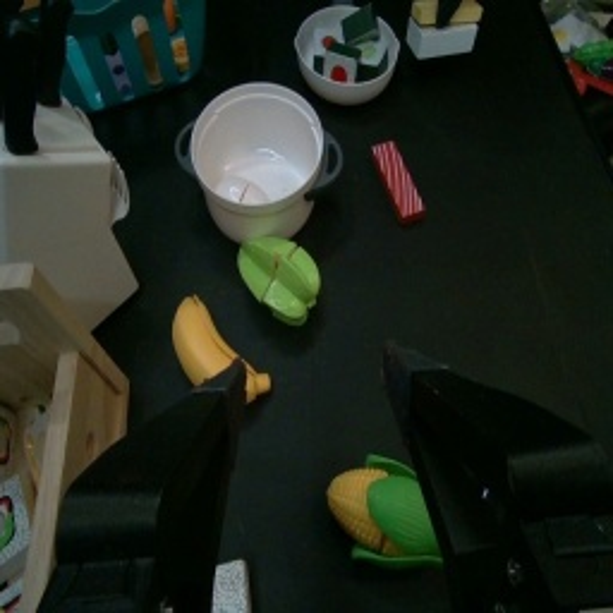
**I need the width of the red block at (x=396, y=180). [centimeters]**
2.8cm.

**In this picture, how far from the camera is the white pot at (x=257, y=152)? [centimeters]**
40.0cm.

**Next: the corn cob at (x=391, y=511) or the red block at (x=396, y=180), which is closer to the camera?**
The corn cob.

